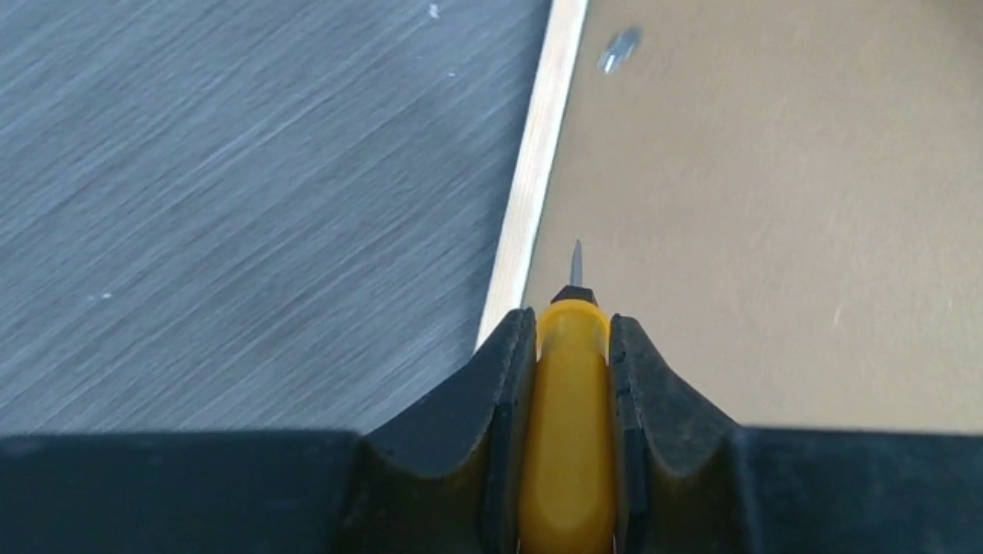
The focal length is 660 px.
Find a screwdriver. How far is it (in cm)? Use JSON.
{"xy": [563, 438], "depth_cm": 7.9}
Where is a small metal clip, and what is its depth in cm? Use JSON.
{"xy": [626, 39], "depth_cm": 28.9}
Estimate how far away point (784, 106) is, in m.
0.295
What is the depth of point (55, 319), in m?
0.280
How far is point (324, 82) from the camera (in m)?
0.285
